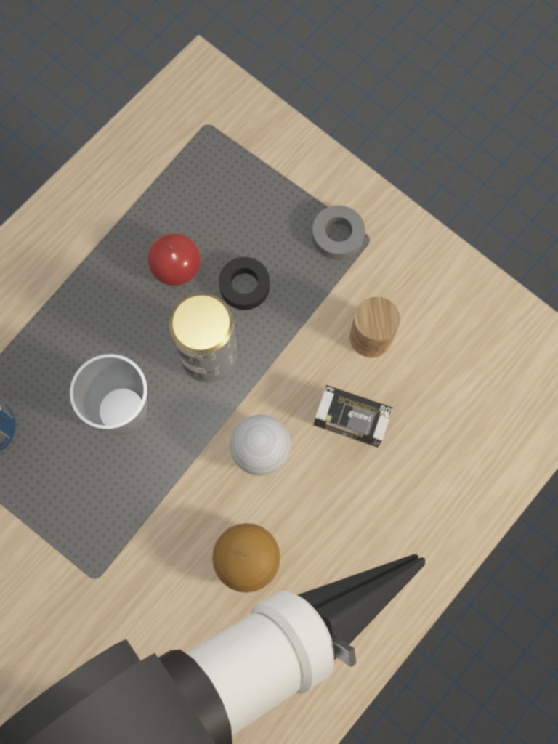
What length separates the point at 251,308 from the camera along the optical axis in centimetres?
108.6

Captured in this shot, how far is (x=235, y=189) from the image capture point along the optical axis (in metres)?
1.129

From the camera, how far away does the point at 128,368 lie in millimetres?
992

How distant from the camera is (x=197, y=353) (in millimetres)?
951

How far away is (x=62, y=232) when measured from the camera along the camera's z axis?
3.652 feet

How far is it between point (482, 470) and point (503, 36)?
1.185 metres

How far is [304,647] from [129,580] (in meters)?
0.412

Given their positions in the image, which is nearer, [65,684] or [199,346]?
[65,684]

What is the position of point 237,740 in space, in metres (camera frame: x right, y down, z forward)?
(-0.043, 0.382, 0.965)

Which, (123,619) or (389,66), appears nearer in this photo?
(123,619)

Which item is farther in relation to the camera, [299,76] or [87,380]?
[299,76]

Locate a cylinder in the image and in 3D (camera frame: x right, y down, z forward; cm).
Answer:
(374, 327), at (10.4, -4.9, 101.2)

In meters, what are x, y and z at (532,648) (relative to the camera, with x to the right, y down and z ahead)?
(0.431, 0.469, 1.579)

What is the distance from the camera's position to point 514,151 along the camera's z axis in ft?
5.987

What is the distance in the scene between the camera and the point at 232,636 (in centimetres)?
63.7

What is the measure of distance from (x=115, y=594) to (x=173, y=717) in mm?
564

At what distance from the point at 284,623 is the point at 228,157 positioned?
0.665m

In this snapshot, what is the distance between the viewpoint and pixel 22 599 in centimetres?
100.1
